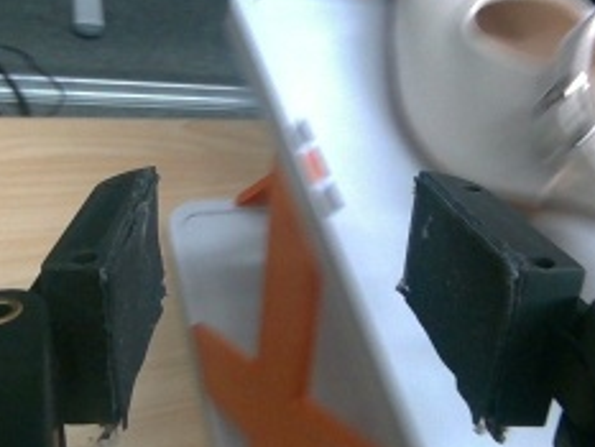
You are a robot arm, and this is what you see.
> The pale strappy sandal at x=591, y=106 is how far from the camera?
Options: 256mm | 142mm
142mm
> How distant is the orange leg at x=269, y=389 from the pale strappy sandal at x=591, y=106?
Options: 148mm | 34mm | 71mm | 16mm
148mm
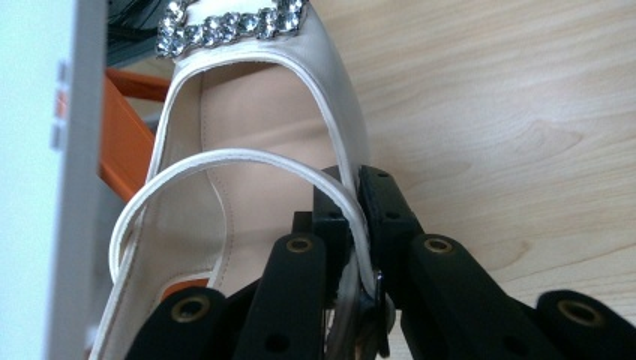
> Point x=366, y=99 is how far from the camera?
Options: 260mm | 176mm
260mm
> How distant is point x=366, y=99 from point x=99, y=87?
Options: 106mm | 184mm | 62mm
184mm
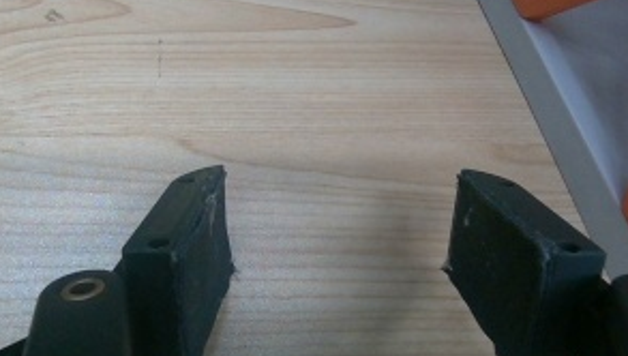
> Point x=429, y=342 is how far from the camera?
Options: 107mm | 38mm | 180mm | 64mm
107mm
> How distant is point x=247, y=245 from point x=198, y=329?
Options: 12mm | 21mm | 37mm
37mm
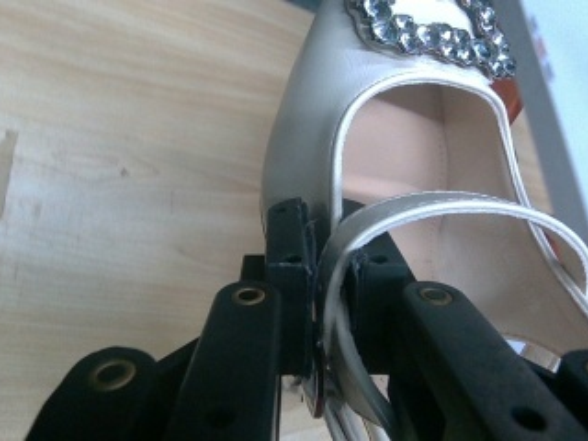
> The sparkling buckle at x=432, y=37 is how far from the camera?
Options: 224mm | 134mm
134mm
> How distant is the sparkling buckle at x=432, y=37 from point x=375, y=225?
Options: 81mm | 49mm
81mm
